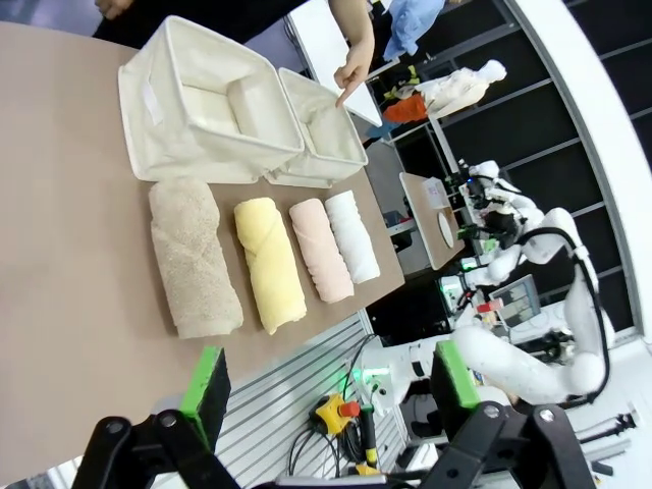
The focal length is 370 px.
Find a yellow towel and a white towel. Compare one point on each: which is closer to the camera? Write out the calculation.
Yellow towel: pixel (263, 238), depth ≈ 58.4 cm
White towel: pixel (351, 236), depth ≈ 86.7 cm
Comparison: 58.4 < 86.7
Closer to the camera: yellow towel
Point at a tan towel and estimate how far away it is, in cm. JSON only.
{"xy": [202, 300], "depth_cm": 42.1}
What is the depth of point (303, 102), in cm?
88.0
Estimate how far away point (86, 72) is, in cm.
43.2
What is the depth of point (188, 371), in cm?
45.1
